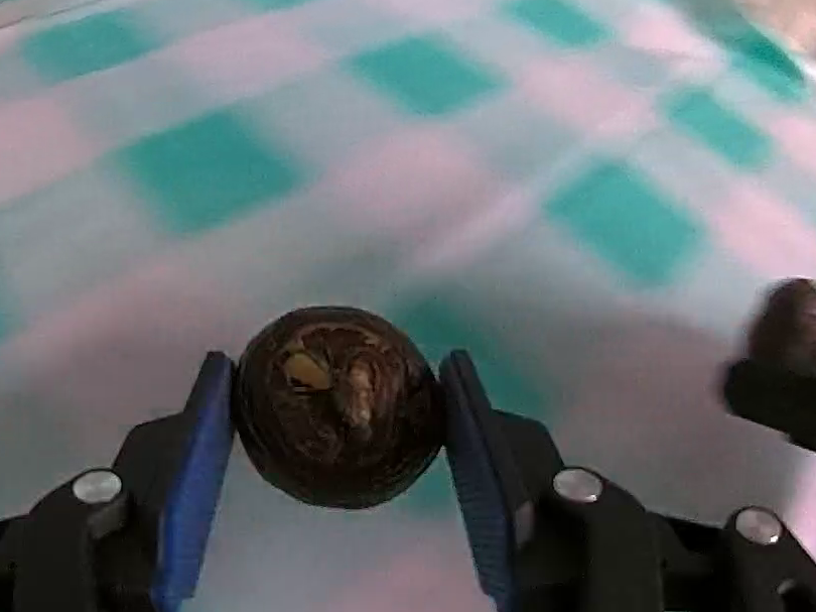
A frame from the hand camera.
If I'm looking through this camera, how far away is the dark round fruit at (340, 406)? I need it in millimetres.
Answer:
Along the camera's viewing axis, the dark round fruit at (340, 406) is 105 mm out.
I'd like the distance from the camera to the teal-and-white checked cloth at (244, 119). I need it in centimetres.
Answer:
The distance from the camera to the teal-and-white checked cloth at (244, 119) is 24.2 cm.
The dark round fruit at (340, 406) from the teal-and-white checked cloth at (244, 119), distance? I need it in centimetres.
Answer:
The teal-and-white checked cloth at (244, 119) lies at a distance from the dark round fruit at (340, 406) of about 16.0 cm.
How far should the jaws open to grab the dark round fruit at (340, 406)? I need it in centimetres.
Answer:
The width of the dark round fruit at (340, 406) is 3.8 cm.
